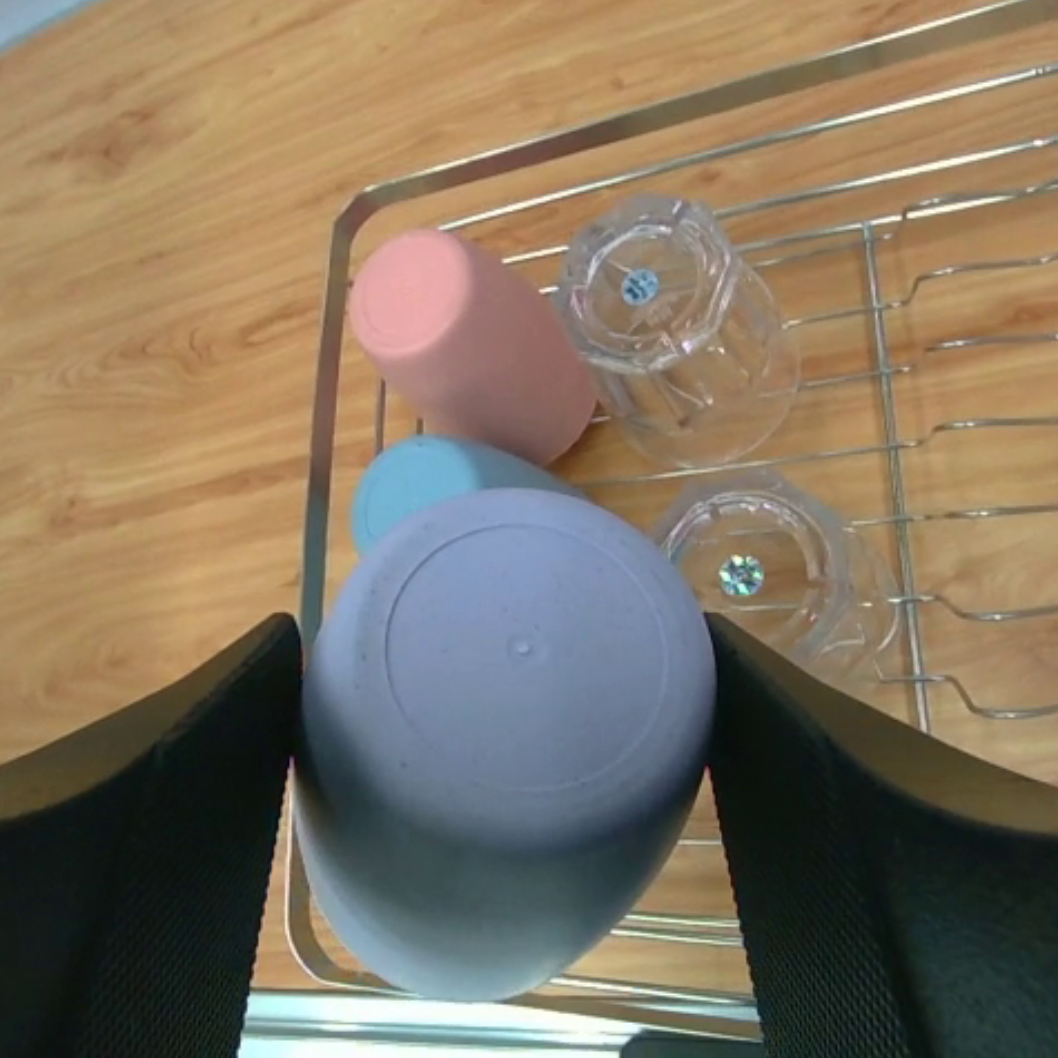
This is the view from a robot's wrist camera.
### Estimate the distance between the camera and the dish rack at (998, 290).
0.359 m.

### Estimate the distance between the camera and the pink cup at (455, 328).
0.302 m.

### Figure out the length of the pink cup at (455, 328).
0.116 m.

### Distance of the dish rack at (998, 290) relative to the pink cup at (455, 328)?
0.233 m.

### width of the pink cup at (455, 328)?
0.064 m.

